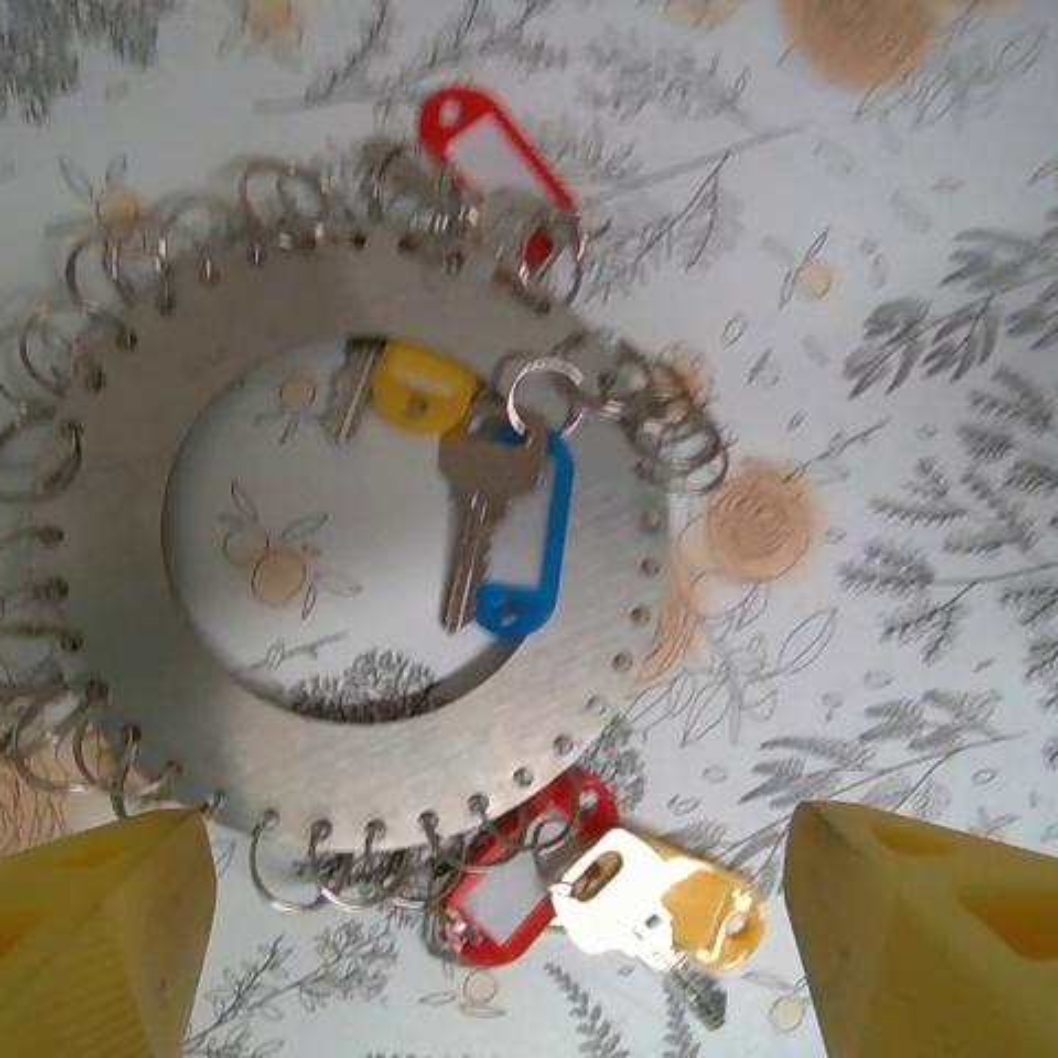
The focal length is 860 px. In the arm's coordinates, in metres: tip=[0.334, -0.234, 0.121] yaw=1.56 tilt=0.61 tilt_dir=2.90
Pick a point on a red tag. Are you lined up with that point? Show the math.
Red tag: pixel (499, 913)
Spot straight below the gripper: (428, 748)
Offset right in the picture: about 0.015 m
Offset up in the picture: about -0.037 m
Picture right, in the arm's axes = (cos(yaw), sin(yaw)) = (cos(1.56), sin(1.56)) = (0.011, 1.000)
Picture up, in the arm's axes = (-sin(yaw), cos(yaw)) = (-1.000, 0.011)
Move = offset right * picture right + offset up * picture up = 0.015 * (0.011, 1.000) + (-0.037) * (-1.000, 0.011) = (0.037, 0.015) m
New position = tip + move = (0.334, -0.234) + (0.037, 0.015) = (0.371, -0.219) m
Length of the move = sqrt(0.037^2 + 0.015^2) = 0.040 m
Lined up (within 0.02 m)? 0.040 >= 0.02, so no
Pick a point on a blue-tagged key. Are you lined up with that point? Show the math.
Blue-tagged key: pixel (516, 605)
Spot straight below the gripper: (428, 748)
Offset right in the picture: about 0.020 m
Offset up in the picture: about 0.031 m
Picture right, in the arm's axes = (cos(yaw), sin(yaw)) = (cos(1.56), sin(1.56)) = (0.011, 1.000)
Picture up, in the arm's axes = (-sin(yaw), cos(yaw)) = (-1.000, 0.011)
Move = offset right * picture right + offset up * picture up = 0.020 * (0.011, 1.000) + 0.031 * (-1.000, 0.011) = (-0.031, 0.020) m
New position = tip + move = (0.334, -0.234) + (-0.031, 0.020) = (0.303, -0.214) m
Length of the move = sqrt((-0.031)^2 + 0.020^2) = 0.037 m
Lined up (within 0.02 m)? 0.037 >= 0.02, so no
